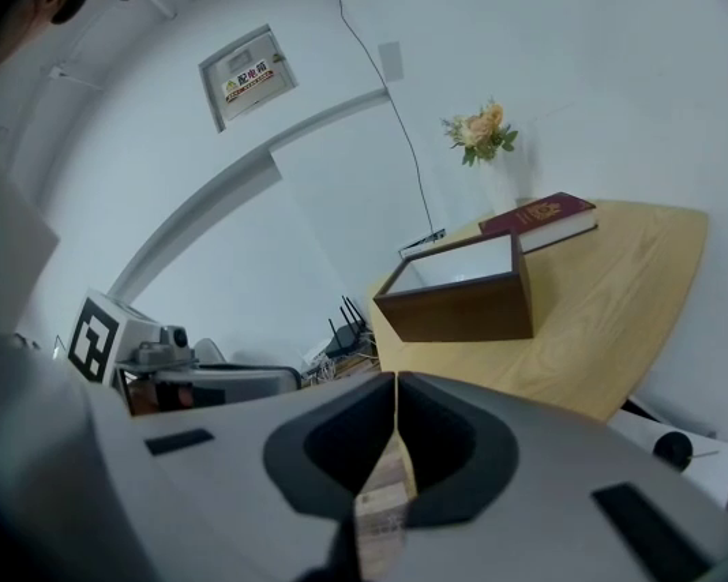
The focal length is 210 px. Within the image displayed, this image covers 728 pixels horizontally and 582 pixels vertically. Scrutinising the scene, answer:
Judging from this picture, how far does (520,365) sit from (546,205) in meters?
0.36

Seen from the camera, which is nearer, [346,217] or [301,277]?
[346,217]

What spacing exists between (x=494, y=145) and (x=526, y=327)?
0.45 m

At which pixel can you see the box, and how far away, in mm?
(458, 292), 213 mm

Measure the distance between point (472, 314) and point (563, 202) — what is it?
34.5 cm

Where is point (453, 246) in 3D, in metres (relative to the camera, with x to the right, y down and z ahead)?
(0.142, -0.071, 0.303)

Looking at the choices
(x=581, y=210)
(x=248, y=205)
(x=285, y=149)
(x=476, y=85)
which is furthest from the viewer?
(x=248, y=205)

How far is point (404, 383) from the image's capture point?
97 mm

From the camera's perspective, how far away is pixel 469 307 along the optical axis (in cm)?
21.7

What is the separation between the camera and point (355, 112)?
0.82 m

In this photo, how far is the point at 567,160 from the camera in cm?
29.3

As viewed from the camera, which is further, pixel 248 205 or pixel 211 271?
pixel 211 271

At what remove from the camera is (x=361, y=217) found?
1005mm

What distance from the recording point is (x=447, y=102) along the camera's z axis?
0.57 meters

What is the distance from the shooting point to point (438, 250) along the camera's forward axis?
0.32m

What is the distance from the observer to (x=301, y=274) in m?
1.15

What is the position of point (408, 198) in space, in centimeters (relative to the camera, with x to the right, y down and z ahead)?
(22.2, -47.9, 97.9)

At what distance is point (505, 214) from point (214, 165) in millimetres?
1254
